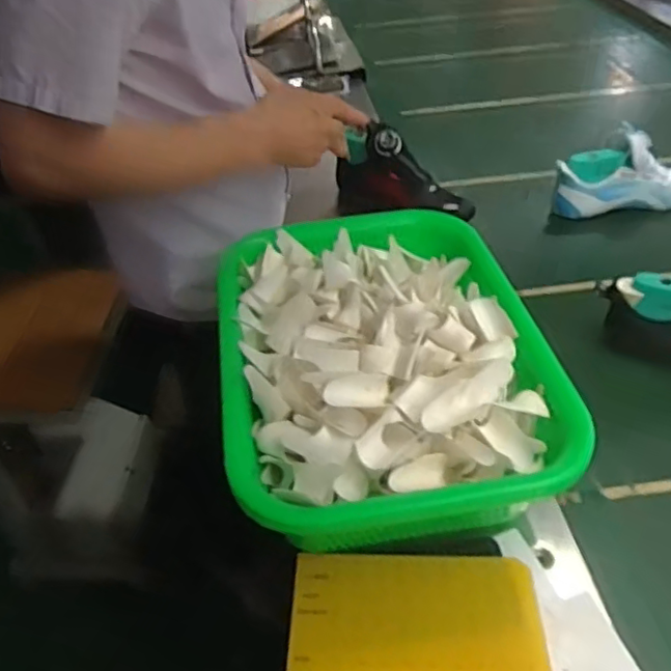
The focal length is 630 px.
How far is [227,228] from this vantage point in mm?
841

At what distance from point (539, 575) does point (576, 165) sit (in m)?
0.650

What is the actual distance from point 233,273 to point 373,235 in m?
0.180

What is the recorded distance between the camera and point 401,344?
23.22 inches

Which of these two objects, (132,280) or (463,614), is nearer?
(463,614)

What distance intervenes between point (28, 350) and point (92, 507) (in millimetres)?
431

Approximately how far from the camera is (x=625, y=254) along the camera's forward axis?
34.81 inches

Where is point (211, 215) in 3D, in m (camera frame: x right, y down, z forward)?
(-0.159, -0.154, 0.800)

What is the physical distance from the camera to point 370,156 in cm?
94.8

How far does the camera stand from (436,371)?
0.584 m

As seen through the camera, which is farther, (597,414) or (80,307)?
(80,307)

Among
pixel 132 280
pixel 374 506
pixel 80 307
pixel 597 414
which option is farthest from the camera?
pixel 80 307

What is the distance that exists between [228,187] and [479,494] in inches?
19.78

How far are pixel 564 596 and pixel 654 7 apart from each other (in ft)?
7.464

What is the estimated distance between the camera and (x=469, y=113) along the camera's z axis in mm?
1407

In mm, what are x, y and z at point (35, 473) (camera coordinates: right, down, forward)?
(-610, 280, 1276)

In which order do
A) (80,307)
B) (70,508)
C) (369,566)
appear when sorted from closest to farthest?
1. (369,566)
2. (80,307)
3. (70,508)

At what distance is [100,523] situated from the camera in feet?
4.632

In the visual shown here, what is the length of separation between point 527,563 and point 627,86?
1.220m

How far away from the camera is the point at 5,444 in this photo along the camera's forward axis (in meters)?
1.165

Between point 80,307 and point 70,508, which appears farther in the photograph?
point 70,508

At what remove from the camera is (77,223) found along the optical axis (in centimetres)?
160.5

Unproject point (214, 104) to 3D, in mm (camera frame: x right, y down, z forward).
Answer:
(-144, -275, 741)
